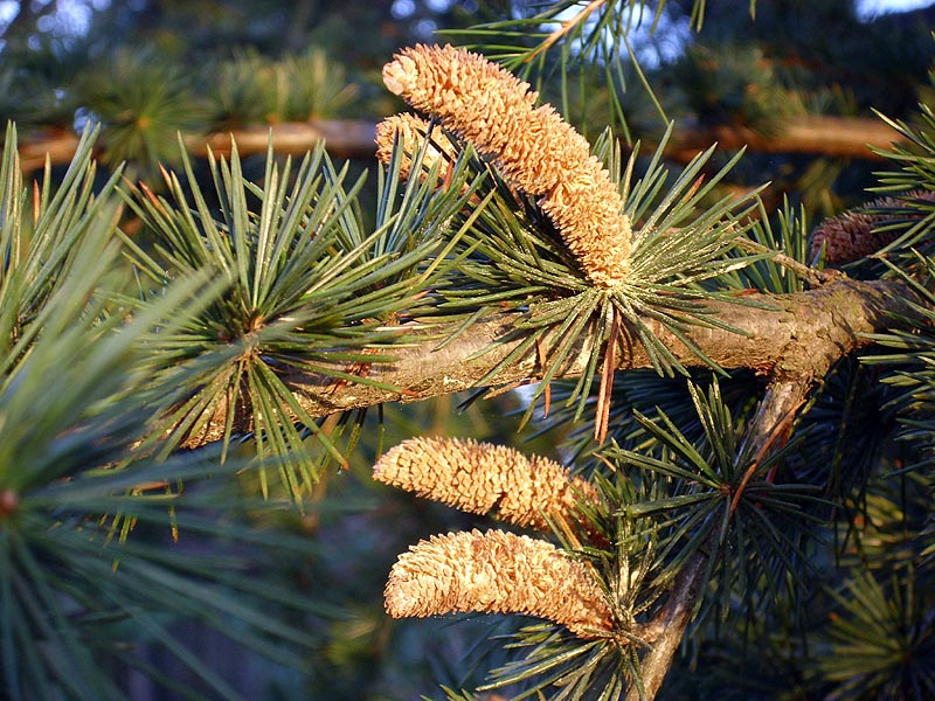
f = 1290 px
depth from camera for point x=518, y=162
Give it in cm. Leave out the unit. 19
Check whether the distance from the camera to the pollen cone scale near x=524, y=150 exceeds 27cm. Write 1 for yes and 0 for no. 0
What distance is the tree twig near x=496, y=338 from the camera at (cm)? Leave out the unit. 20
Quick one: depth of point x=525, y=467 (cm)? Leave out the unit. 21
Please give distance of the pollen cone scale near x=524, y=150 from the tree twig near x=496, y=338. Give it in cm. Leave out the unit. 3
